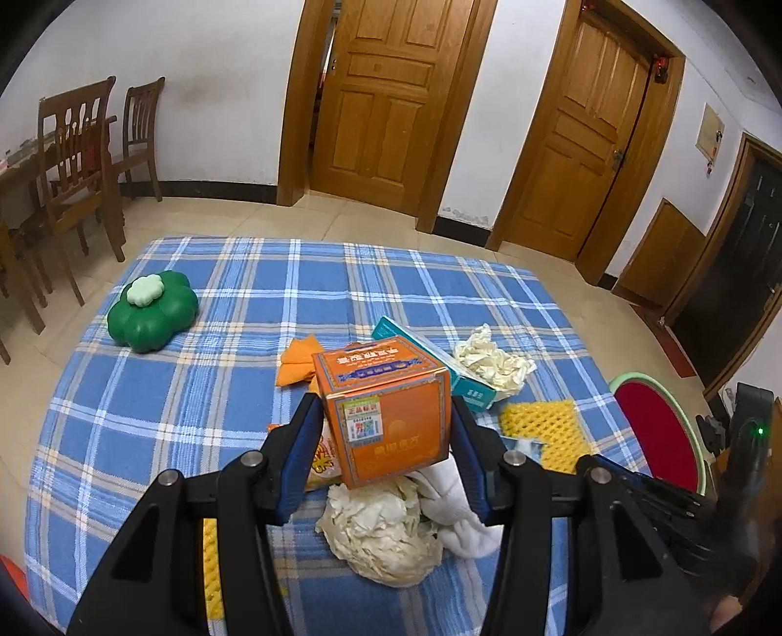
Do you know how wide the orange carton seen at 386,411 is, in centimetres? 4.5
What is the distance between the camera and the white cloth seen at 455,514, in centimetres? 12.9
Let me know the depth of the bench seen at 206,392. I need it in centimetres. 18.9
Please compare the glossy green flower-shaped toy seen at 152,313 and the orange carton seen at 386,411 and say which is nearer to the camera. orange carton
